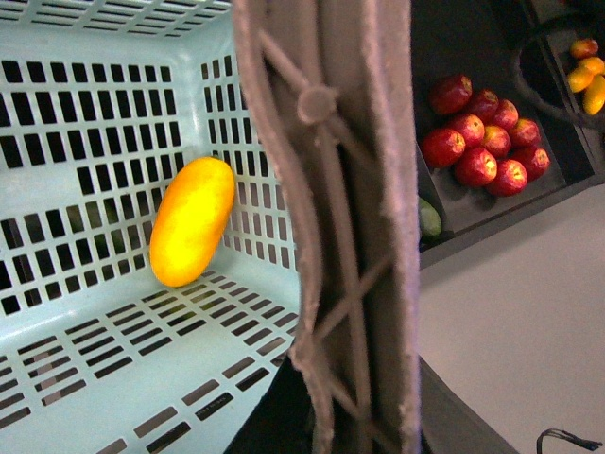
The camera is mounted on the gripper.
depth reading for the spot at pixel (194, 376) (cm) = 23.0
dist the spot at pixel (122, 209) to the spot at pixel (17, 132) (cm) = 8.3
lens-to-spot at pixel (273, 332) distance (cm) = 26.0
lens-to-spot at pixel (156, 153) distance (cm) = 29.8
